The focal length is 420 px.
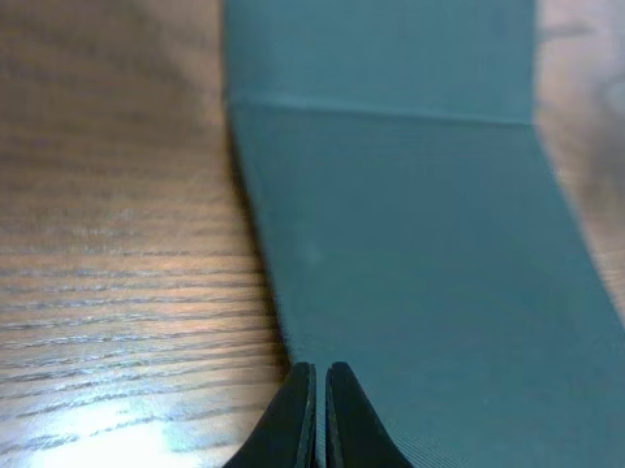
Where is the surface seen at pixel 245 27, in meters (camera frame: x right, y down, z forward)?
(-0.024, -0.075, 0.154)

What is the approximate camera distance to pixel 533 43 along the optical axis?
0.257 m

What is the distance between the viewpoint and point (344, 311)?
14.5cm

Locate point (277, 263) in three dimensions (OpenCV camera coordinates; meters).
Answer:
(-0.011, 0.010, 0.142)

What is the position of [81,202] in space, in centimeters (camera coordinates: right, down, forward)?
(-7.2, -1.0, 13.2)

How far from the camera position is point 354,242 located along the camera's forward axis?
0.519ft

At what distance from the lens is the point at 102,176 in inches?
5.29

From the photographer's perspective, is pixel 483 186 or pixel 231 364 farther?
pixel 483 186

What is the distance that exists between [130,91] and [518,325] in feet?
0.591

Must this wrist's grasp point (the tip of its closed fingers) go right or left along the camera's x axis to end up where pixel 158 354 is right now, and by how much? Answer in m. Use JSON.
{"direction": "left", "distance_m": 0.055}

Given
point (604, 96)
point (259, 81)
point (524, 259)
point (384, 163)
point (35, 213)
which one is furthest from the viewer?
point (604, 96)

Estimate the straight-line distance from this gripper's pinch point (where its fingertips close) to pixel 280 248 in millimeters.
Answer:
57

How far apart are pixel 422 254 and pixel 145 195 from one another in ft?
0.352

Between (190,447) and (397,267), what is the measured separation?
4.09 inches

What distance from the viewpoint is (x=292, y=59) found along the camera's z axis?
0.165m

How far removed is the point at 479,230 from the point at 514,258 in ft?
0.080

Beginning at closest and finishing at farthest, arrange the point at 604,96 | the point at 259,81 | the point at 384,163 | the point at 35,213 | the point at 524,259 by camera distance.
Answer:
the point at 35,213, the point at 259,81, the point at 384,163, the point at 524,259, the point at 604,96

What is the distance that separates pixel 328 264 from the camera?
0.490 feet

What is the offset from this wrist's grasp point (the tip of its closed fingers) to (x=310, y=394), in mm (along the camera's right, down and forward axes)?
(-1, -4, -16)

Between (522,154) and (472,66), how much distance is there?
5.9cm

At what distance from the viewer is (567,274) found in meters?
0.219

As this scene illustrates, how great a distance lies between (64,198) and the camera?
0.129 meters

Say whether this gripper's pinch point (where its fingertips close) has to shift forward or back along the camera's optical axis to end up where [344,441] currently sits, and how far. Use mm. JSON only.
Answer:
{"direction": "back", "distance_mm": 35}

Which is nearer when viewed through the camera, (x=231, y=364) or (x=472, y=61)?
(x=231, y=364)

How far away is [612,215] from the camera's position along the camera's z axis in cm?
35.0

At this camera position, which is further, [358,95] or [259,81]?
[358,95]

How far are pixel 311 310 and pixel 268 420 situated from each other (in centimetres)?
7.5
